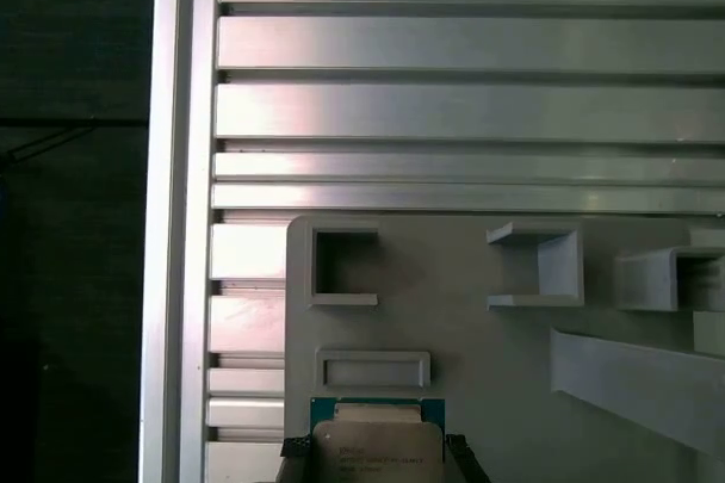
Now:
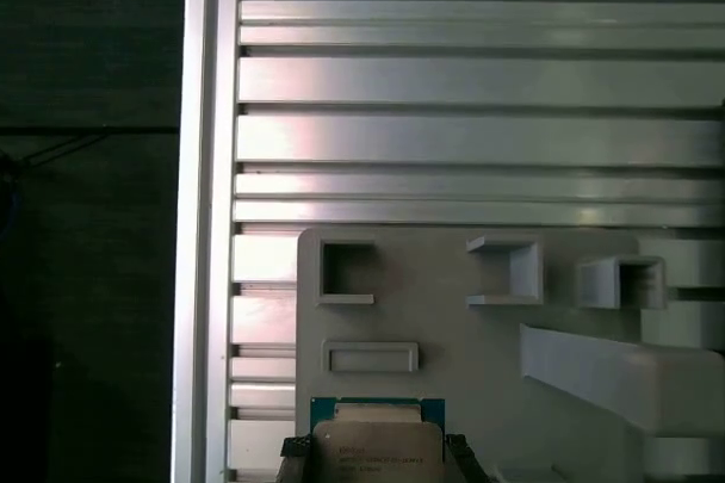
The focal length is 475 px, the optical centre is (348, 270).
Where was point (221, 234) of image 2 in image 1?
[197, 224]
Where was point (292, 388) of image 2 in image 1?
[280, 404]
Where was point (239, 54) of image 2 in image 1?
[219, 12]
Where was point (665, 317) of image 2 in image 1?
[723, 322]
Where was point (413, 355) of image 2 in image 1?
[424, 367]
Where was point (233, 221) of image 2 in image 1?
[211, 208]
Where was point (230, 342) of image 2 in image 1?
[208, 351]
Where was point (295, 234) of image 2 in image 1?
[283, 223]
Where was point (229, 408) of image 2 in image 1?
[206, 428]
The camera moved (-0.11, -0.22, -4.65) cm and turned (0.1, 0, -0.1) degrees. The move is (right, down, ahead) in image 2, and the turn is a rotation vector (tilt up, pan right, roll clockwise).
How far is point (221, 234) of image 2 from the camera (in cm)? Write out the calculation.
Match in image 1: (197, 224)
Lens distortion: small
Without the rotation = (197, 224) rotated by (-0.1, 0, 0.1) degrees = (197, 225)
Shift in x = 197 - 221 = -24 px
Pixels from centre = 197 - 348 = -151 px
Depth = (focal length * move right - pixels from centre * move ahead) / shift = (475 * (-0.11) - (-151) * (-4.65)) / (-24) = (-52.25 - 702.15) / (-24) = -754.4 / (-24) = 31.4 cm
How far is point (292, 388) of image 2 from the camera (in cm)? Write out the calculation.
Match in image 1: (280, 404)
Lens distortion: small
Without the rotation = (280, 404) rotated by (-0.1, 0, 0.1) degrees = (280, 405)
Shift in y = 405 - 388 = 17 px
Pixels from centre = 405 - 270 = 135 px
Depth = (focal length * move down - pixels from centre * move ahead) / shift = (475 * (-0.22) - 135 * (-4.65)) / 17 = (-104.5 - (-627.75)) / 17 = 523.25 / 17 = 30.8 cm
